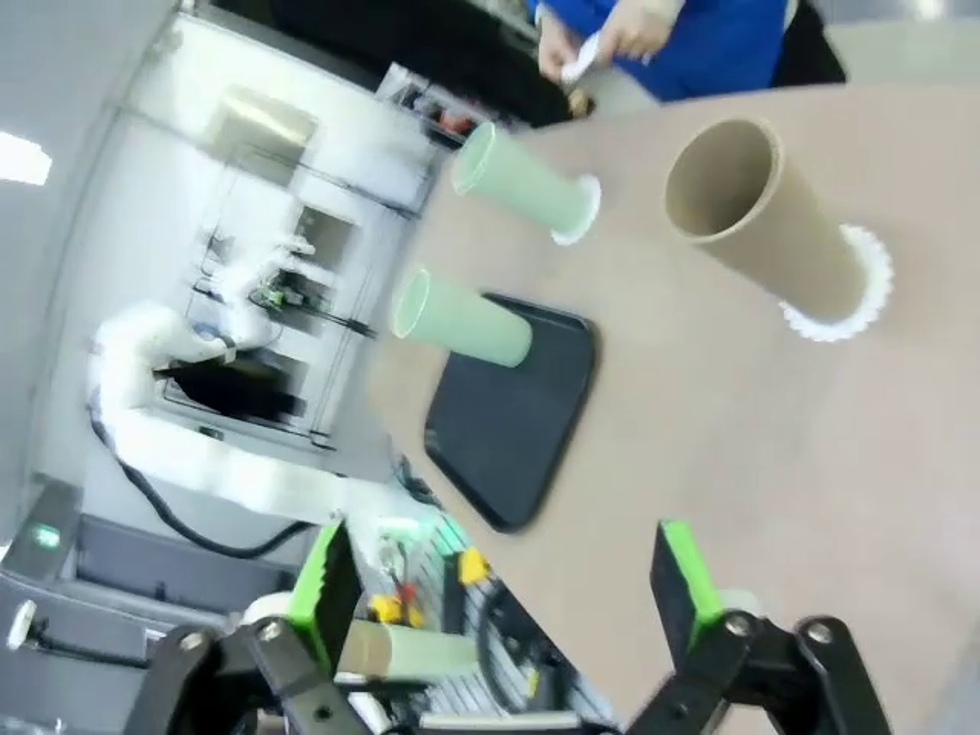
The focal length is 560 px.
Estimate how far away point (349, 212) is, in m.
4.434
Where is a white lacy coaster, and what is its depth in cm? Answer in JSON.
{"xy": [868, 248], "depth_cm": 34.0}
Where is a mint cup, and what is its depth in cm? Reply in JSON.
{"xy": [437, 313], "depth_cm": 61.6}
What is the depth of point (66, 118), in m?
2.375
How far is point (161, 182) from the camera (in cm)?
368.2
